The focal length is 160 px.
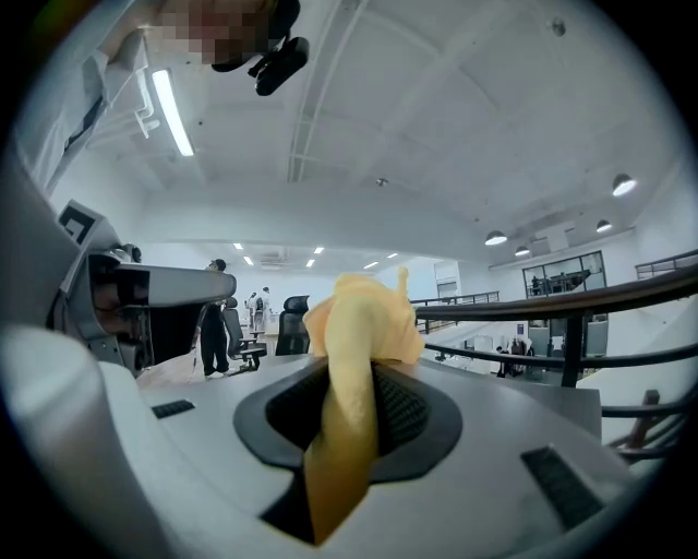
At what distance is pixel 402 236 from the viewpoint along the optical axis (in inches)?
142.06

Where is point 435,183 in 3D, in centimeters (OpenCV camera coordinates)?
(183.7, -199.0, 306.7)

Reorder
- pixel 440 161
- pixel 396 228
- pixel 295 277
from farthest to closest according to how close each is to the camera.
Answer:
1. pixel 295 277
2. pixel 396 228
3. pixel 440 161

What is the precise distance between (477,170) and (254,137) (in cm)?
401.4

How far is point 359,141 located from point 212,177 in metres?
2.810

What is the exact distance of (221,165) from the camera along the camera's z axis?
2.162m

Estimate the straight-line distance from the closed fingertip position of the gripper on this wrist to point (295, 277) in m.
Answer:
6.489

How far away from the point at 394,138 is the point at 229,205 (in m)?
3.032

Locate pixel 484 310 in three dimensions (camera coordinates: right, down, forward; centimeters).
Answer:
(55.8, 14.3, 57.0)

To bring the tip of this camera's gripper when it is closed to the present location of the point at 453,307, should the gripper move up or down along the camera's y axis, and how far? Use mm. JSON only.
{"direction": "down", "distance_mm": 100}

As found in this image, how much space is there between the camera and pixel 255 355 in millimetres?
1329

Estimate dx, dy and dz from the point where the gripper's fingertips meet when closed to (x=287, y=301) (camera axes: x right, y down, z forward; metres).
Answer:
(-0.634, 0.207, 1.506)

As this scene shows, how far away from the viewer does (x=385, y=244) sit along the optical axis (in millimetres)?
3458

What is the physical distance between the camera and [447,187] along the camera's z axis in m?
3.104

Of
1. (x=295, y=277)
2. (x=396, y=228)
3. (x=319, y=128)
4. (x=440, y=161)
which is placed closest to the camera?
(x=319, y=128)

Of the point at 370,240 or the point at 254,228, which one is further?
the point at 370,240

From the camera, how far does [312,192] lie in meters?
2.955

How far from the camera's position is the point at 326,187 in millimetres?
3043

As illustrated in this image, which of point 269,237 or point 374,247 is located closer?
point 269,237

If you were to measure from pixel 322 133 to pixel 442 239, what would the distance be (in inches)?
145.44

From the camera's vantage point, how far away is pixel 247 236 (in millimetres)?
2563

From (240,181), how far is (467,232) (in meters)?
5.997

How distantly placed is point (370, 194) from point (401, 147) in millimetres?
1198

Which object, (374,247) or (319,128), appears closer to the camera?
(319,128)

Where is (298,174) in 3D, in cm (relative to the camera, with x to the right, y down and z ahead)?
(-94.7, -185.7, 265.8)

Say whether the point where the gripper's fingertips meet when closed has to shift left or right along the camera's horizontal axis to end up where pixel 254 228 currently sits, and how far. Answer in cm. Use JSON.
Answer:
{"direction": "left", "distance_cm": 167.1}

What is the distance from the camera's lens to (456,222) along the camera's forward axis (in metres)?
4.233
